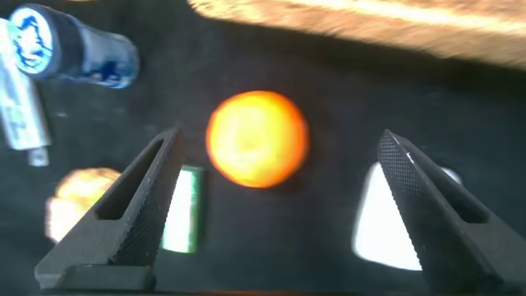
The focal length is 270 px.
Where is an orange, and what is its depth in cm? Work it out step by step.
Pixel: (256, 131)
Endpoints: (257, 91), (257, 187)
Apparent span = 187 - 91 = 96 px
True span: about 7.0 cm
Distance = focal length * true span / apparent span = 270 * 7.0 / 96 = 19.7 cm
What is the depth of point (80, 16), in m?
0.25
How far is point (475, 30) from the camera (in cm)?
14.2
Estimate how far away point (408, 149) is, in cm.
10.8
